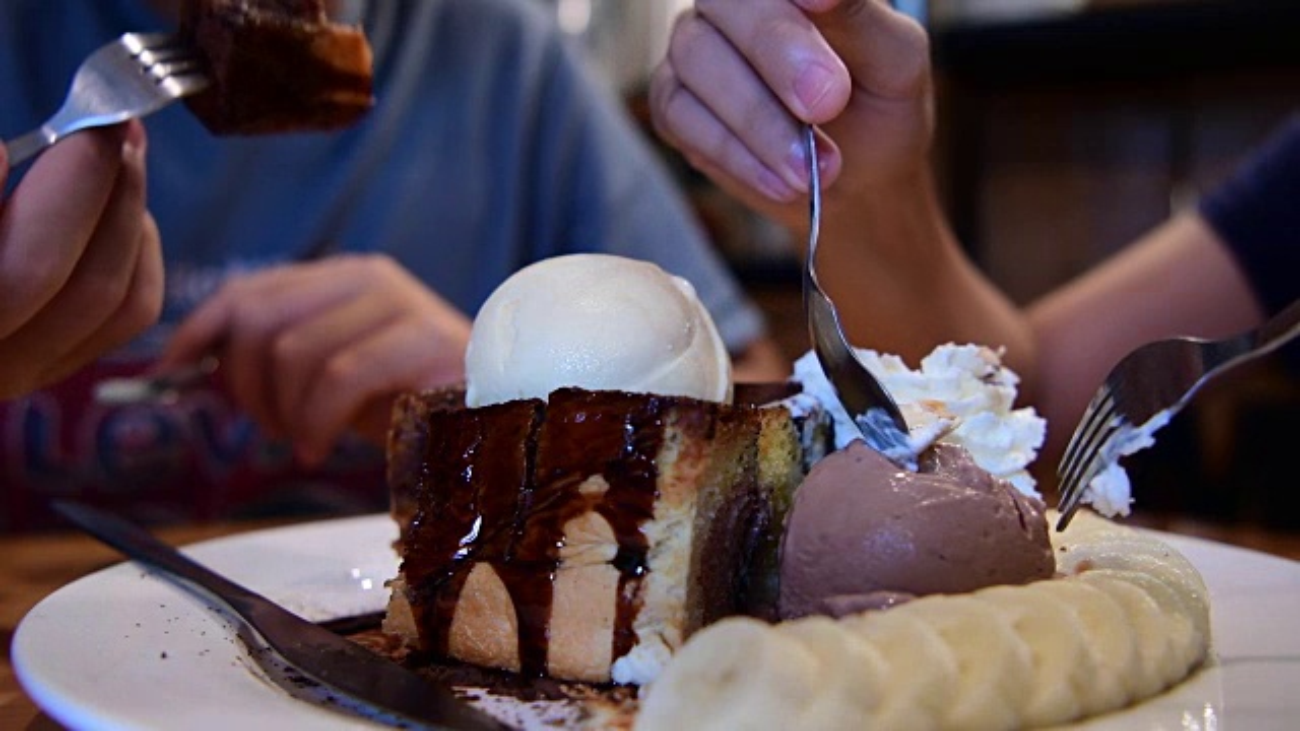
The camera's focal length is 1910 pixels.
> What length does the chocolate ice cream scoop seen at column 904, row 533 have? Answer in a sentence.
Measured along its longest side, the chocolate ice cream scoop seen at column 904, row 533 is about 6.3 centimeters.
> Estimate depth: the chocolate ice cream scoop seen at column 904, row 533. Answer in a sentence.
Seen from the camera, the chocolate ice cream scoop seen at column 904, row 533 lies at a depth of 44.9 centimeters.
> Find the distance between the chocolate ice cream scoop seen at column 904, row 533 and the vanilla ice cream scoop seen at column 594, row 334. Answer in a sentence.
The estimated distance from the vanilla ice cream scoop seen at column 594, row 334 to the chocolate ice cream scoop seen at column 904, row 533 is 9.6 centimeters.
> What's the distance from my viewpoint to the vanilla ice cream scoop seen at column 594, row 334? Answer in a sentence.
In this image, the depth of the vanilla ice cream scoop seen at column 594, row 334 is roughly 48.8 centimeters.
